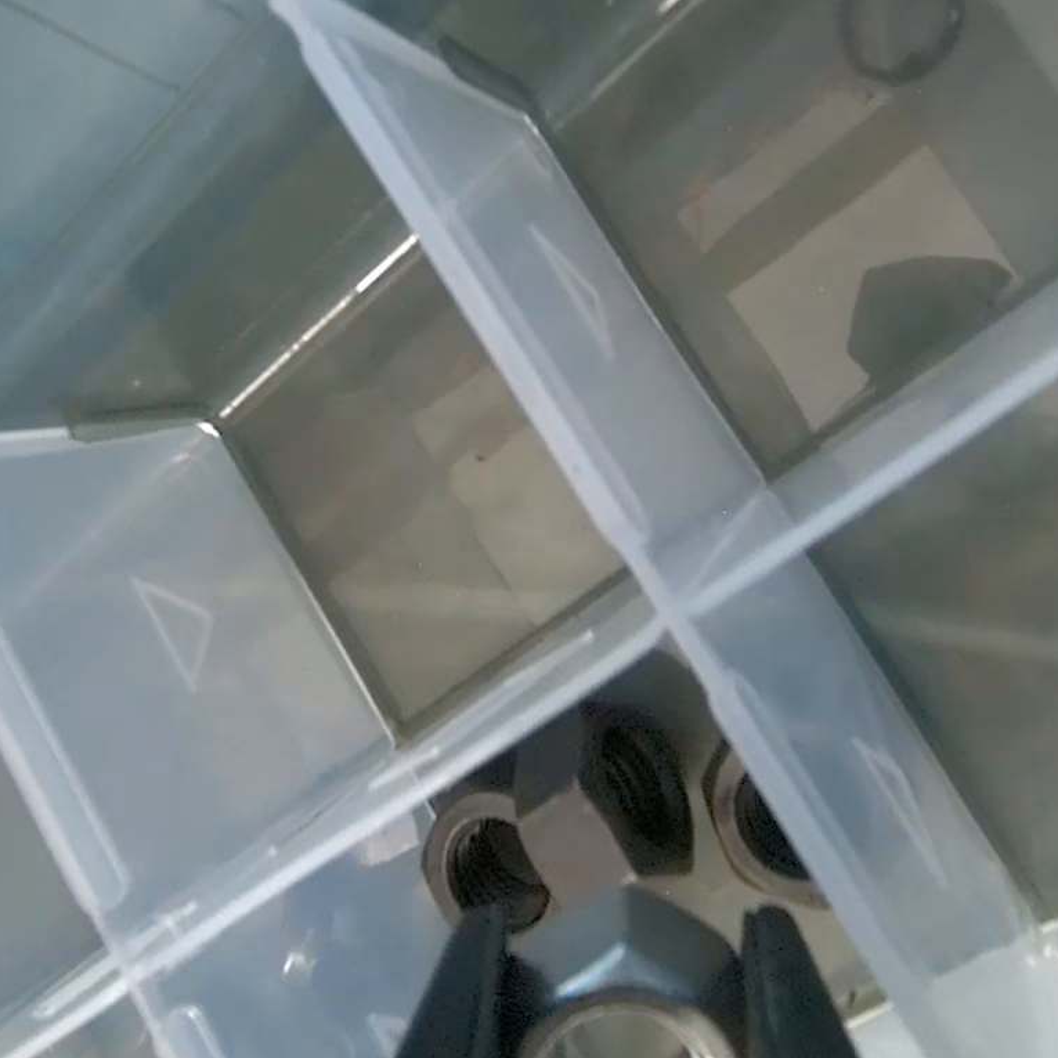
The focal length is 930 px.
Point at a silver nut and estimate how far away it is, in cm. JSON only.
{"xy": [605, 812], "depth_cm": 11.9}
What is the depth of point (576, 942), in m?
0.082
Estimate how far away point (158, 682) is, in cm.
12.1
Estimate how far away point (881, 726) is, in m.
0.110
